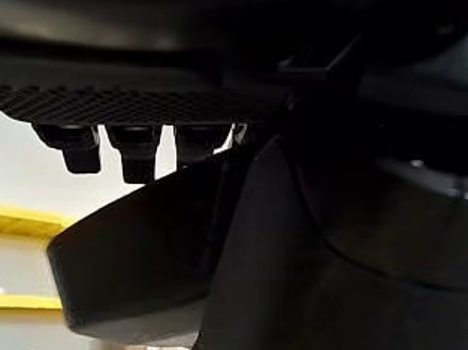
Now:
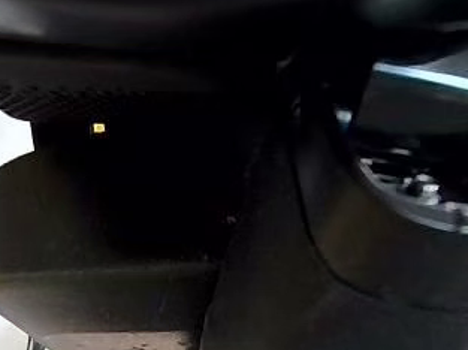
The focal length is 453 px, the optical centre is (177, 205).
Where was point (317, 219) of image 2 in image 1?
on the gripper
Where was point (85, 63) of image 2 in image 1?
on the gripper
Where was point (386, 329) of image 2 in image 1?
on the gripper
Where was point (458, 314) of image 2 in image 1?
on the gripper
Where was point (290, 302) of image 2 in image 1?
on the gripper
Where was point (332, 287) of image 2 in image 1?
on the gripper
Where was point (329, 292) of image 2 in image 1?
on the gripper
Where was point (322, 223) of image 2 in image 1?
on the gripper
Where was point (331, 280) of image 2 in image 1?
on the gripper
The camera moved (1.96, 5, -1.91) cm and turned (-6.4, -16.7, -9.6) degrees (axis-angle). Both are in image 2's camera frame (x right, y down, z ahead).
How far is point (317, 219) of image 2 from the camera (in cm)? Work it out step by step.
Match in image 1: it moves with the camera, so can't triangulate
Estimated depth ≈ 6.1 cm
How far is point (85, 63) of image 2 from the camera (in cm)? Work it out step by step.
Match in image 1: it moves with the camera, so can't triangulate
Estimated depth ≈ 6.0 cm
